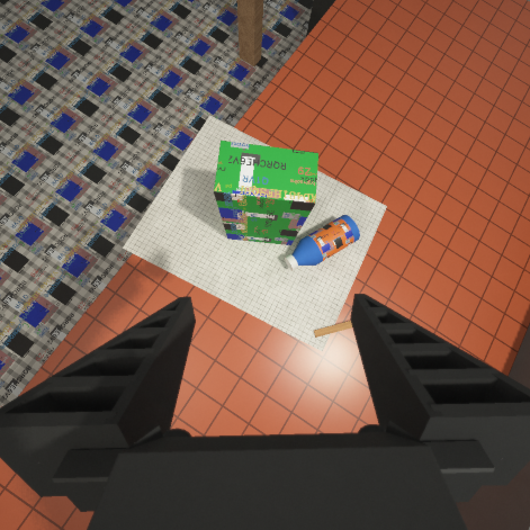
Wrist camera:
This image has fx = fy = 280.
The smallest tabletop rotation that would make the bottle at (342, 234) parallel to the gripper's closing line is 30°.
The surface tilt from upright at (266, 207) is 0°.
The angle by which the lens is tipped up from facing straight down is 10°.
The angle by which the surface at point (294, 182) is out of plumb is 90°.
